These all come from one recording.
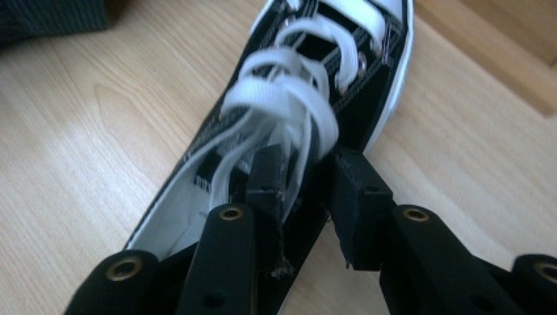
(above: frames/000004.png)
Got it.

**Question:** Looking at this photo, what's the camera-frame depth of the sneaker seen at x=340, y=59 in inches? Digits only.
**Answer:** 5.2

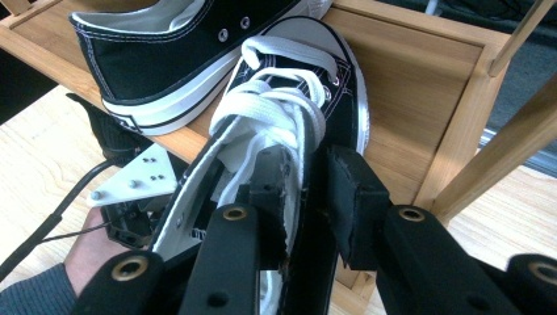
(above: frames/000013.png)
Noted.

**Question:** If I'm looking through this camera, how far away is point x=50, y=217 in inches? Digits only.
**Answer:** 10.5

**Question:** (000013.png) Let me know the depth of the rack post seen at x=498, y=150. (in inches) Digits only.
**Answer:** 3.9

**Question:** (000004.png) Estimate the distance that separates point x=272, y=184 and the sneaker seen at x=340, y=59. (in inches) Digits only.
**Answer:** 3.2

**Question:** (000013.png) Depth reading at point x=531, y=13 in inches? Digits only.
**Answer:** 7.0

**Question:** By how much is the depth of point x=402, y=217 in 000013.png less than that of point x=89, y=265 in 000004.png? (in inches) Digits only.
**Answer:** 3.4

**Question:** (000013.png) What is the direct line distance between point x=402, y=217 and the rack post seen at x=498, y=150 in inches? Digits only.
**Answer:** 2.2

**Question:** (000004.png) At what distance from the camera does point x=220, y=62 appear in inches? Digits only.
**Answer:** 7.4

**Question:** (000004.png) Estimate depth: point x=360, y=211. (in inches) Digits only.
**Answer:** 3.0

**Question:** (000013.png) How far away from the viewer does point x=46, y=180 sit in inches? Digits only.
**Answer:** 16.8

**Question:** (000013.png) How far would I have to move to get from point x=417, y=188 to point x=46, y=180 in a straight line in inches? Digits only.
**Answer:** 19.8

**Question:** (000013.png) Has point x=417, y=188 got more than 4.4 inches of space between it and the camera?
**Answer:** yep

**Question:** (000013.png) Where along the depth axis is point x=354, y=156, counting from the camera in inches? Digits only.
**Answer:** 3.8

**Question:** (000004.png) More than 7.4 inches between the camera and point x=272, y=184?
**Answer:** nope

